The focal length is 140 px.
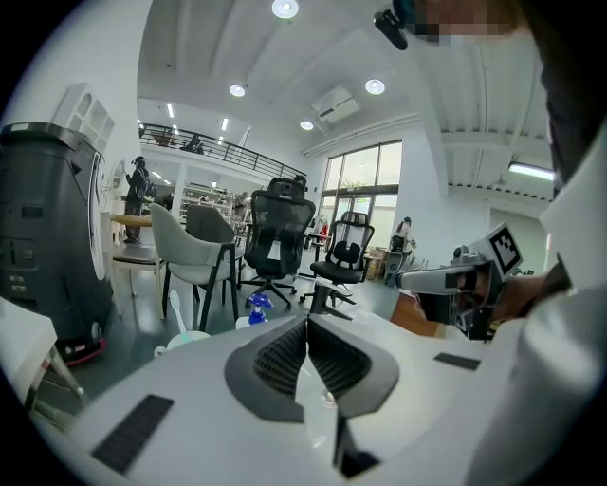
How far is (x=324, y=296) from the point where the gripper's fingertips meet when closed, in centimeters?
25.9

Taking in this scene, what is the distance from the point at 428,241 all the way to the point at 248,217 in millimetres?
5471

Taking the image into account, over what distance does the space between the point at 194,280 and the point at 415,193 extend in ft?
15.212

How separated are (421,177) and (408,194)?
1.996ft

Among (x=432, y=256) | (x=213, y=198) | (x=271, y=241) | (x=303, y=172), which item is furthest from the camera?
(x=303, y=172)

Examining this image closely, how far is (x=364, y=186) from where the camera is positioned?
469.7 centimetres

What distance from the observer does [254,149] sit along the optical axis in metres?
5.264

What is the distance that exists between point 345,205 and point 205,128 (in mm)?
6417

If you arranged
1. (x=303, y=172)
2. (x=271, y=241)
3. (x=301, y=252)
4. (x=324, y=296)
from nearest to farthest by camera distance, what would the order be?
(x=324, y=296)
(x=271, y=241)
(x=301, y=252)
(x=303, y=172)

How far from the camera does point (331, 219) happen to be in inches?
226.04

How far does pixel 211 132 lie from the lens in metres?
4.253

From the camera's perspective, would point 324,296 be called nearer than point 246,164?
Yes

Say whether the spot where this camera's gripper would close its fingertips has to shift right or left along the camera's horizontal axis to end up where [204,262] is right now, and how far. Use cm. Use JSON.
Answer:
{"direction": "left", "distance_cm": 49.1}

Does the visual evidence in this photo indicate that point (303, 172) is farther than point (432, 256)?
Yes

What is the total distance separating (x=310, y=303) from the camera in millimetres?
1516

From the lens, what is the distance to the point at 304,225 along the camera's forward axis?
119.3cm

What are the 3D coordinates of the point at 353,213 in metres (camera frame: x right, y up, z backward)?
(0.638, 0.400, -1.789)

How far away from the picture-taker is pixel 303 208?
112.4 cm

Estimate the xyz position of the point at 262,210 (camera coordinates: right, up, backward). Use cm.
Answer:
(-33.4, 26.7, -109.9)

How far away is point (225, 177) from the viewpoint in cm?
493.4

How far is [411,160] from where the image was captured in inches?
126.54

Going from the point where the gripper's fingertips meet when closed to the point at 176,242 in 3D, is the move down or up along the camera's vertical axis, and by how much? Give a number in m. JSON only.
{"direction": "up", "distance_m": 0.059}

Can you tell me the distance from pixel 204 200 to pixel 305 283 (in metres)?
4.971

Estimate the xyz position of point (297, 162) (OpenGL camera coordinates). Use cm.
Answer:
(-33.3, 389.5, -634.3)

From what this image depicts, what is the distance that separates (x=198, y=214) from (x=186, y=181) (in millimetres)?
5392

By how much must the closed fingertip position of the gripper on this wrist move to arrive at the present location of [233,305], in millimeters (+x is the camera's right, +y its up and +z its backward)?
(-491, -369, -772)

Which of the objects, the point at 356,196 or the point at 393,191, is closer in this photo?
the point at 393,191
